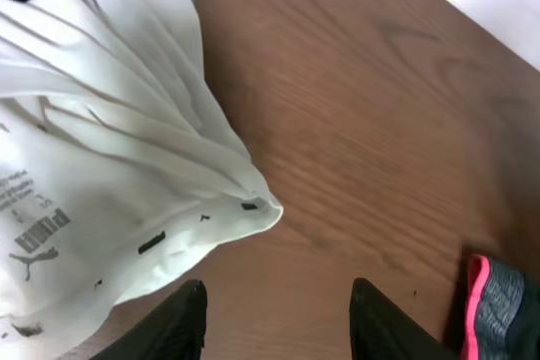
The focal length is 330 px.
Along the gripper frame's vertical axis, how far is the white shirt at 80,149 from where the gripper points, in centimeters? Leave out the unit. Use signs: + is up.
3.0
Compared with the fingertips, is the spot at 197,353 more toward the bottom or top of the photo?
bottom
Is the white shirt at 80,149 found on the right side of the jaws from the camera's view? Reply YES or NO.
NO
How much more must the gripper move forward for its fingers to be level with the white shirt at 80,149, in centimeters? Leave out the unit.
3.9
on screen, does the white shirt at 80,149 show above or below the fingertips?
above
